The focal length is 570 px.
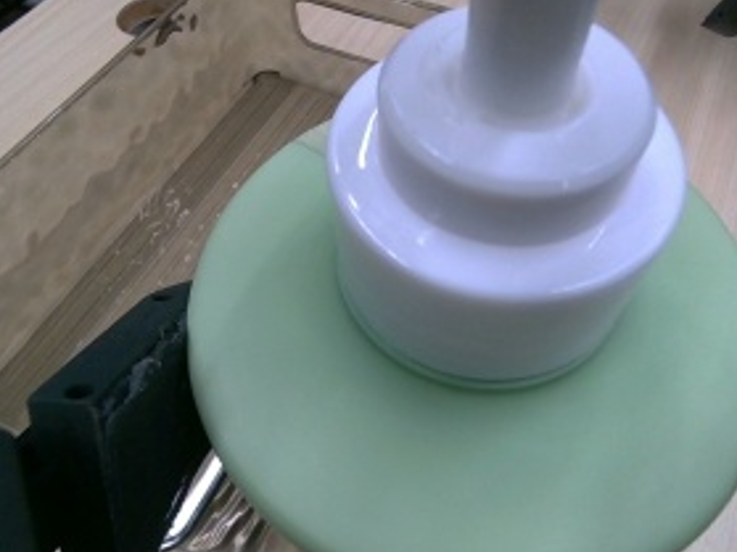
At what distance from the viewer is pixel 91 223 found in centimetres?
29.6

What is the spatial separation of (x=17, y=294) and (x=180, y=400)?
0.772 feet

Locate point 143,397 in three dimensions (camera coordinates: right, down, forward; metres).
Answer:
(-0.028, 0.015, 0.073)

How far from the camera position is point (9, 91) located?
0.385 metres

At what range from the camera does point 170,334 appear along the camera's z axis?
8.1 centimetres

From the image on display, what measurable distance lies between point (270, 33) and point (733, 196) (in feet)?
0.935

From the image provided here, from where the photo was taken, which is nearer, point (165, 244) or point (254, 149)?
point (165, 244)

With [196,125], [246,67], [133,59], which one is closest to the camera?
[133,59]

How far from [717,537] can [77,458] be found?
0.800 ft

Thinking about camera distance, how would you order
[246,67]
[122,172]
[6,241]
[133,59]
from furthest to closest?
[246,67] > [122,172] > [133,59] > [6,241]

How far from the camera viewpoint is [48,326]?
28.8 cm

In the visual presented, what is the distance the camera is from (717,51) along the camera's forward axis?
367 millimetres

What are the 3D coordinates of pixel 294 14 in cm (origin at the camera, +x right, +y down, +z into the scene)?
(-4.2, -14.9, 33.0)

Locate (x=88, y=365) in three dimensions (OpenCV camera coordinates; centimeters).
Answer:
(-3.4, 1.1, 7.2)

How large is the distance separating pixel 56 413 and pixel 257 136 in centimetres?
30.0

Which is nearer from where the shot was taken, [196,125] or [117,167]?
[117,167]

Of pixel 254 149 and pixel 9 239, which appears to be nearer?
pixel 9 239

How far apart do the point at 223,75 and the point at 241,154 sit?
0.049 meters

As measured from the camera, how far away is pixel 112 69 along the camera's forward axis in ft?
0.892

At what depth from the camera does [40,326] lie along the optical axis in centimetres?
28.8

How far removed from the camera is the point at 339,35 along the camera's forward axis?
0.396 metres

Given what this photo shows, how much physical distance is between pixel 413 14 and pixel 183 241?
0.167 meters

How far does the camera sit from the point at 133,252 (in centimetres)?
30.7
